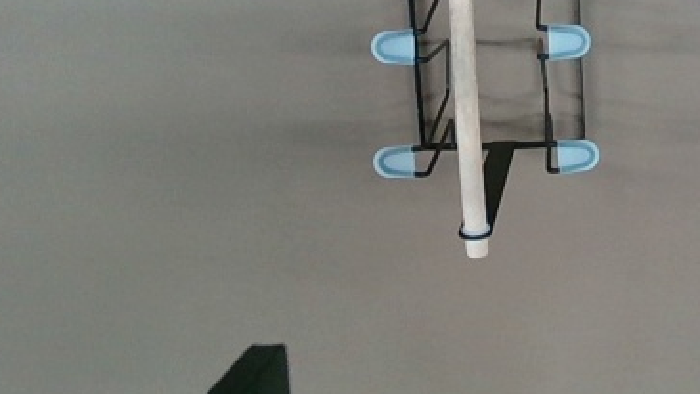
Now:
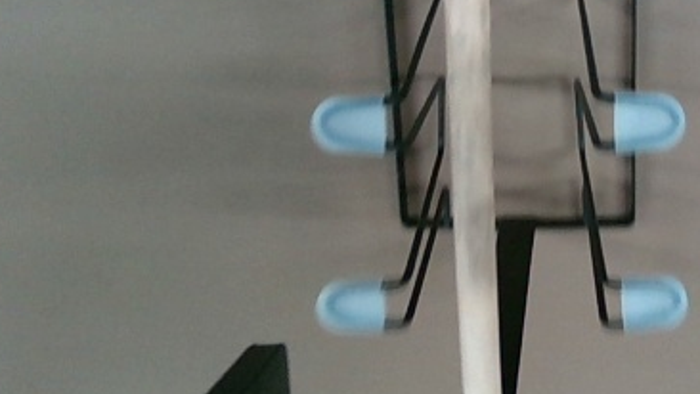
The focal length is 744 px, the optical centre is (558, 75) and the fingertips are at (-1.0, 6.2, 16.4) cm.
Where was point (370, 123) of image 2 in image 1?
[404, 46]
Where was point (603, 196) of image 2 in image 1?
[563, 124]
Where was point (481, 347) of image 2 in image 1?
[471, 170]
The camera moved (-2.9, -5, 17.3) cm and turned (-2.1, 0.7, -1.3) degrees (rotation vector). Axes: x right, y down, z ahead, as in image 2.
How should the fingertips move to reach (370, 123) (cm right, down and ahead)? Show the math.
Same point in image 1: (404, 46)
Lens distortion: small
Corrected for the turn = (404, 46) rotated by (2.1, -0.7, 1.3) degrees = (395, 15)
Shift in y = 15 - 123 = -108 px
Pixels from centre = 15 - 75 = -60 px
Depth = (focal length · move down - pixels from centre · move ahead) / shift = (744 · (-5) - (-60) · 17.3) / (-108) = (-3720 - (-1038)) / (-108) = -2682 / (-108) = 24.8 cm
Right of the camera = (x - centre x) · depth / focal length = (370 - 558) · 24.8 / 744 = -6.3 cm
Down from the camera = (y - centre y) · depth / focal length = (123 - 75) · 24.8 / 744 = 1.6 cm
Offset = (right, down, depth) - fingertips = (-6.3, 1.6, 24.8) - (-1.0, 6.2, 16.4) = (-5.3, -4.6, 8.4) cm
Between the fingers? no
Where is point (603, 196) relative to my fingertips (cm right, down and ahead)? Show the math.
Same point in image 1: (563, 124)
Lens distortion: small
Corrected for the turn = (563, 124) rotated by (2.1, -0.7, 1.3) degrees = (553, 97)
Shift in y = 97 - 196 = -99 px
Pixels from centre = 97 - 75 = 22 px
Depth = (focal length · move down - pixels from centre · move ahead) / shift = (744 · (-5) - 22 · 17.3) / (-99) = (-3720 - 380.6) / (-99) = -4100.6 / (-99) = 41.4 cm
Right of the camera = (x - centre x) · depth / focal length = (603 - 558) · 41.4 / 744 = 2.5 cm
Down from the camera = (y - centre y) · depth / focal length = (196 - 75) · 41.4 / 744 = 6.7 cm
Offset = (right, down, depth) - fingertips = (2.5, 6.7, 41.4) - (-1.0, 6.2, 16.4) = (3.5, 0.5, 25.0) cm
Between the fingers? no
